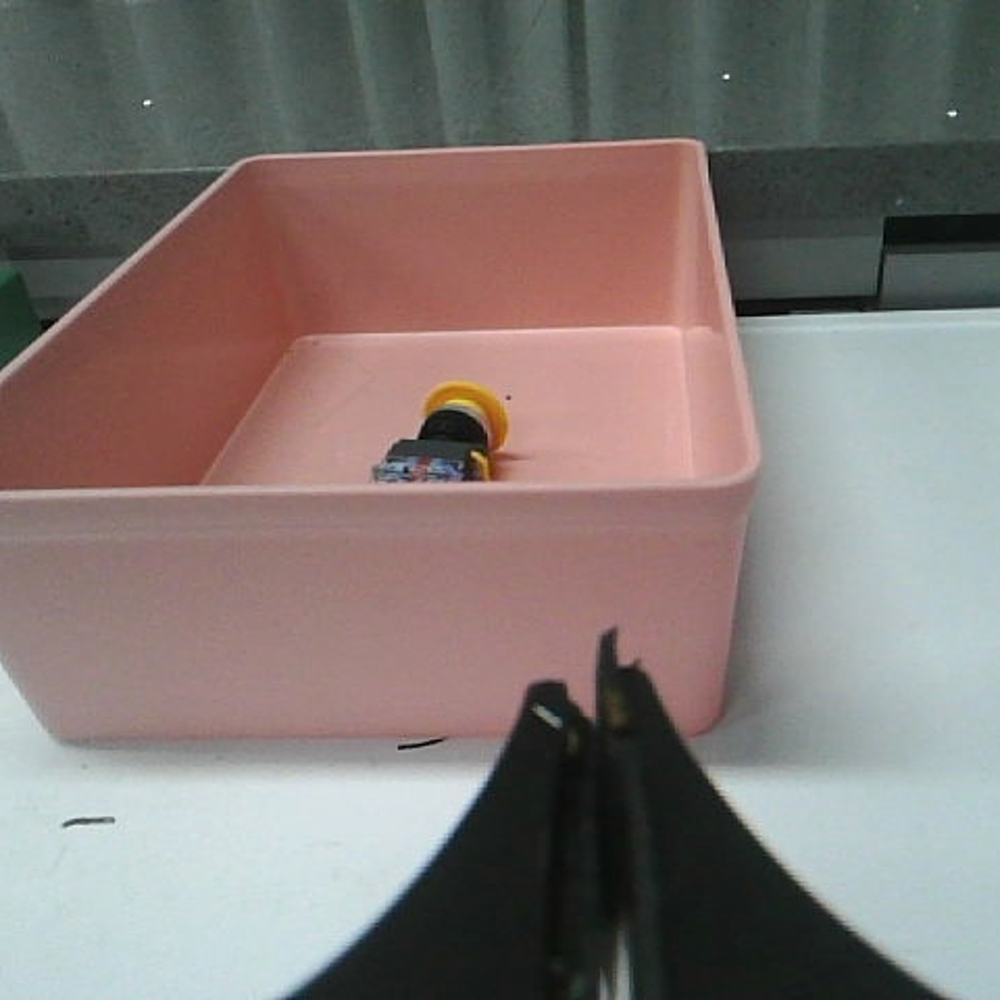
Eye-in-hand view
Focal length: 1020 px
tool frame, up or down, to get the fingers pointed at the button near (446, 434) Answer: down
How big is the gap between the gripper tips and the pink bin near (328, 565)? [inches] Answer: 7.0
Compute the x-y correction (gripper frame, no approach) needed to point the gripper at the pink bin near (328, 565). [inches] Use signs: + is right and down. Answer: (-2.8, 2.0)
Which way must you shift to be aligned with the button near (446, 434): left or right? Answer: left
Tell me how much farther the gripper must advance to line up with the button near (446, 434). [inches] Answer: 12.0
